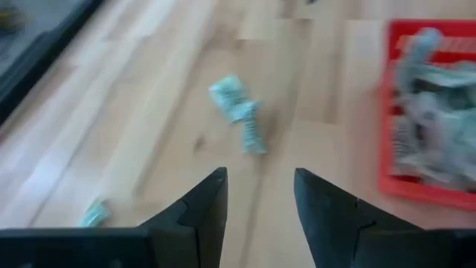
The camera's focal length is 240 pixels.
(1) Is the red tray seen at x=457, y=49 on the left or right of the gripper as seen in the photo?
Solution: right
